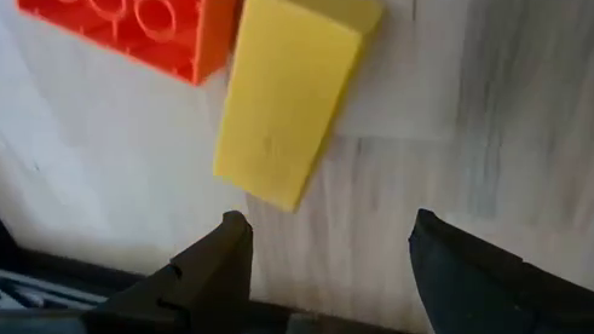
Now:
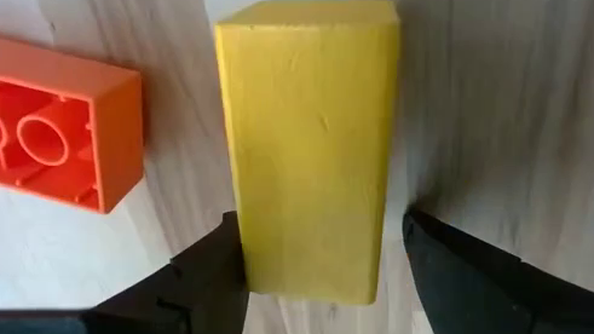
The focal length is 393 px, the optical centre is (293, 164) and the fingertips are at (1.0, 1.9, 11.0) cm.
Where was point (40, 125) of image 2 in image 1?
[156, 2]
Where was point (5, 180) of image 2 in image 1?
[117, 47]
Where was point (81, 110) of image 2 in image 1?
out of view
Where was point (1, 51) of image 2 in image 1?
out of view
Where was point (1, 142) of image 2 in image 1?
[120, 11]
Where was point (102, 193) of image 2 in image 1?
[197, 67]
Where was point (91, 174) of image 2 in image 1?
[191, 50]
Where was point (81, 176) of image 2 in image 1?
[182, 51]
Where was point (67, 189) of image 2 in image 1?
[168, 61]
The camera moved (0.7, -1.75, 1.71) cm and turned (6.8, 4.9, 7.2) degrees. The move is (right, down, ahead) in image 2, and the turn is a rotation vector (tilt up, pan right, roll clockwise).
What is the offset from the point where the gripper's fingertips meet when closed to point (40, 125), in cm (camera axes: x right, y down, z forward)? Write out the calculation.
Same point in image 1: (156, 2)
Lens distortion: small
Without the rotation = (156, 2) rotated by (-6.8, -4.9, -7.2) degrees = (107, 70)
Disparity in x = 107 - 40 = 67 px
Pixels from centre = 107 - 293 = -186 px
Depth = (focal length × move right - pixels from centre × move ahead) / disparity = (393 × 0.7 - (-186) × 1.71) / 67 = (275.1 - (-318.06)) / 67 = 593.16 / 67 = 8.9 cm
Right of the camera = (x - centre x) × depth / focal length = (40 - 293) × 8.9 / 393 = -5.7 cm
Down from the camera = (y - centre y) × depth / focal length = (125 - 164) × 8.9 / 393 = -0.9 cm
From the fingertips = (right, down, depth) - fingertips = (-5.7, -0.9, 8.9) - (1.0, 1.9, 11.0) = (-6.7, -2.8, -2.1) cm
If I closed now, would that point be between the fingertips? no
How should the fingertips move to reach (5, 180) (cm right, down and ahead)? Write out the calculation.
Same point in image 1: (117, 47)
Lens distortion: small
Without the rotation = (117, 47) rotated by (-6.8, -4.9, -7.2) degrees = (69, 117)
Disparity in x = 69 - 5 = 64 px
Pixels from centre = 69 - 293 = -224 px
Depth = (focal length × move right - pixels from centre × move ahead) / disparity = (393 × 0.7 - (-224) × 1.71) / 64 = (275.1 - (-383.04)) / 64 = 658.14 / 64 = 10.3 cm
Right of the camera ≈ -7.7 cm
Down from the camera ≈ 0.4 cm
From the fingertips = (right, down, depth) - fingertips = (-7.7, 0.4, 10.3) - (1.0, 1.9, 11.0) = (-8.7, -1.5, -0.7) cm
If I closed now, would that point be between the fingertips? no
